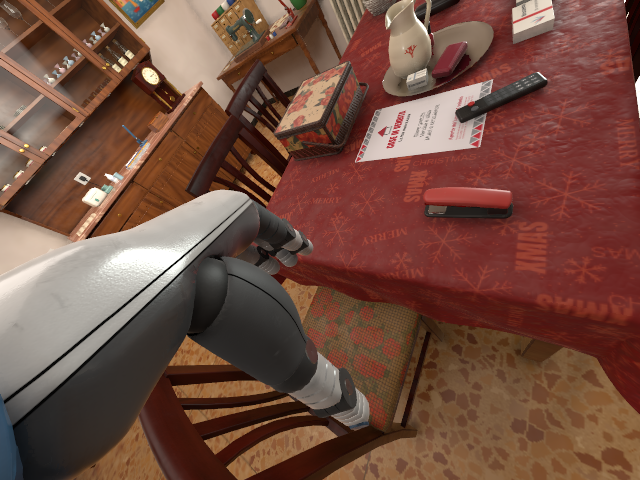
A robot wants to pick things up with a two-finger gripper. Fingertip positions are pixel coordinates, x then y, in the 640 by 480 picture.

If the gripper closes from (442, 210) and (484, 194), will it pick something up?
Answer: No

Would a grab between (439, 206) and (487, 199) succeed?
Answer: No

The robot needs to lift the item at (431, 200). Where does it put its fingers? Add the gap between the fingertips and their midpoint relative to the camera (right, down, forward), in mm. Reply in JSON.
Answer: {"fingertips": [[471, 221], [482, 186]], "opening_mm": 78, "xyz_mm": [292, -68, 445]}

